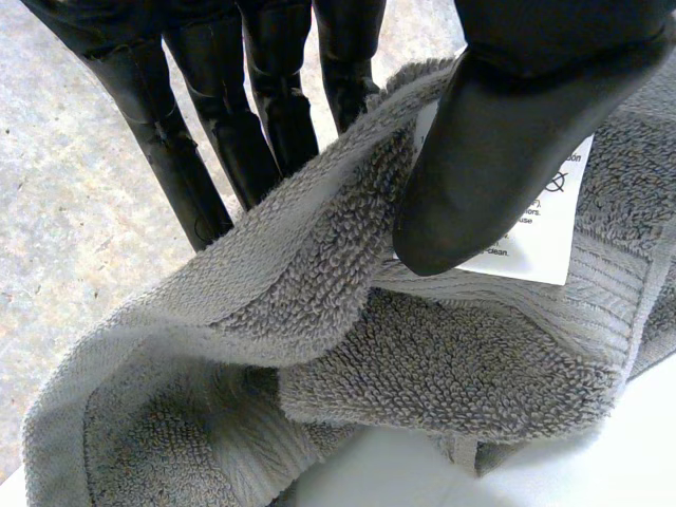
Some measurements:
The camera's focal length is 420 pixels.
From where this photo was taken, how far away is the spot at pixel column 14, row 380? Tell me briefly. 522 millimetres or so.
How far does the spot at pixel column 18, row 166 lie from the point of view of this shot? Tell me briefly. Around 520 millimetres.
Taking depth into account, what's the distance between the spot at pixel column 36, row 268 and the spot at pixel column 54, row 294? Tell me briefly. About 39 millimetres.
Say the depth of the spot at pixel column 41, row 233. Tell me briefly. About 534 millimetres.
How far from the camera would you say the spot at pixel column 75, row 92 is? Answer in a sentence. The depth is 550 millimetres.
